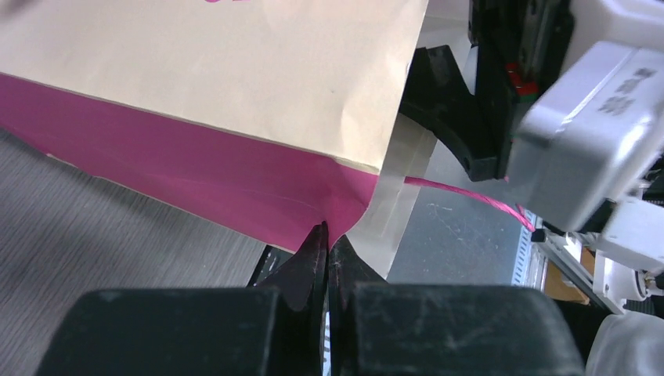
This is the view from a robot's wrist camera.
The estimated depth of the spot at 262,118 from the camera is 9.6 centimeters.
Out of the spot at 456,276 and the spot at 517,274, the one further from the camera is the spot at 517,274.
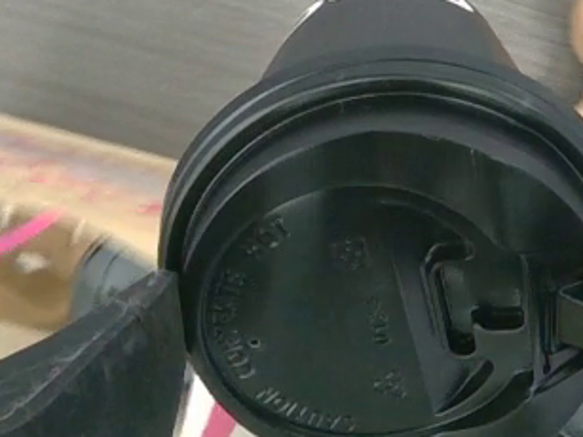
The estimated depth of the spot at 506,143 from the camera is 13.0 centimeters.
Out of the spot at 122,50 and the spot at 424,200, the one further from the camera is the spot at 122,50.
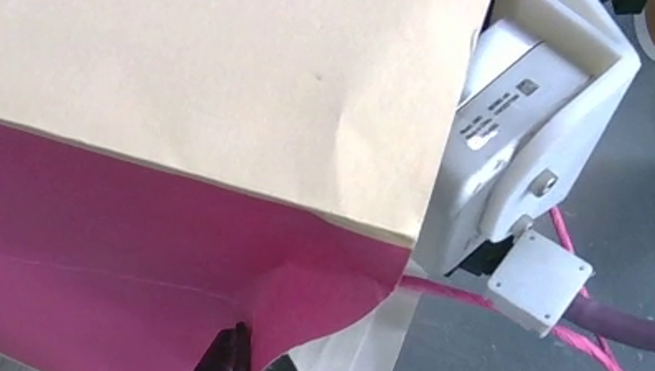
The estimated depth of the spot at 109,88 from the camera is 10.8 centimeters.
